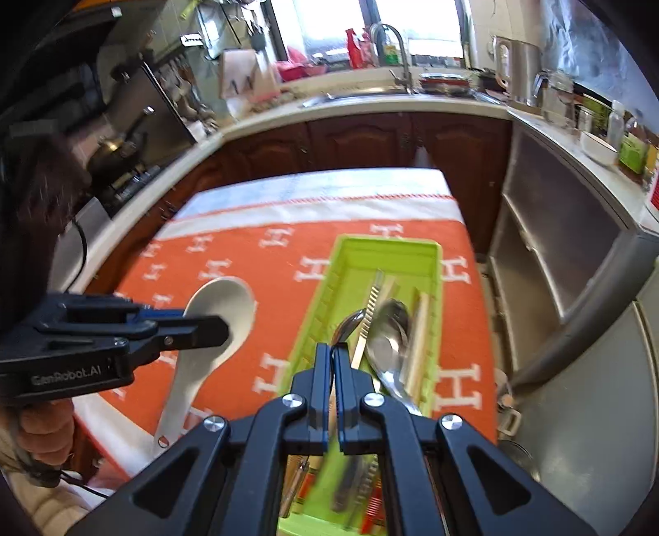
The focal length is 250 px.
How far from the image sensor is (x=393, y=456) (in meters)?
0.053

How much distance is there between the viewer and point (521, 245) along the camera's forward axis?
26.02 inches

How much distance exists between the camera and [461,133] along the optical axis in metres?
0.663

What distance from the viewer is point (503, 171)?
712mm

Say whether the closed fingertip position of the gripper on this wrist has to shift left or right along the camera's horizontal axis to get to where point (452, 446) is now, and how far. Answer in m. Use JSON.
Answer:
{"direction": "right", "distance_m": 0.033}

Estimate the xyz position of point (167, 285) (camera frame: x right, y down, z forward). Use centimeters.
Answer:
(-28.9, 0.2, 38.0)

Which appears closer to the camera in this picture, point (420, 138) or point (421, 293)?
point (421, 293)

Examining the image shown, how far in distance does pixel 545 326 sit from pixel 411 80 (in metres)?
1.137

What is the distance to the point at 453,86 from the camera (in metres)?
0.659

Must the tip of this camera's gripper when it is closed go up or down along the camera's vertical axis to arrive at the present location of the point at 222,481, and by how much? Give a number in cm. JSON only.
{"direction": "down", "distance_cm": 2.1}

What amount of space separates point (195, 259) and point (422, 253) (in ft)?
1.232

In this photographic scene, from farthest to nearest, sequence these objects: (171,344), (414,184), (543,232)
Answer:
1. (543,232)
2. (414,184)
3. (171,344)

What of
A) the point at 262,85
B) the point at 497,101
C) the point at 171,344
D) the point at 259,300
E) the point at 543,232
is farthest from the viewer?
the point at 262,85

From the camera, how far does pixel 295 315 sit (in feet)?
0.948

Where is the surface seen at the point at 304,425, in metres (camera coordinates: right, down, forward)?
(-0.008, 0.045, 0.071)

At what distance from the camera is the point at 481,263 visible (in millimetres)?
1059

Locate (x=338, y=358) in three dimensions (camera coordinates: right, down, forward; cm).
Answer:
(0.4, 3.3, 10.9)

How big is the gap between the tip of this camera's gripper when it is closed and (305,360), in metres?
0.094

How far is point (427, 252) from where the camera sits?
26.9 cm

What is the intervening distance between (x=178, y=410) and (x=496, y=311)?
109.7cm

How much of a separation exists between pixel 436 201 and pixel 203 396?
0.446 metres

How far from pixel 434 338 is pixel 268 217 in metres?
0.366

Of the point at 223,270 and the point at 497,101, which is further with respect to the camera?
the point at 497,101

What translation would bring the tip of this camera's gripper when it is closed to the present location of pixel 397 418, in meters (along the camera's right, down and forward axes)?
(0.020, 0.005, -0.061)

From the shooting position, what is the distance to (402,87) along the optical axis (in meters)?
0.896

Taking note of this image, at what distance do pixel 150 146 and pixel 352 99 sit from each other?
0.885m

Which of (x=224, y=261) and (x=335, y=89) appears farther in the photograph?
(x=335, y=89)
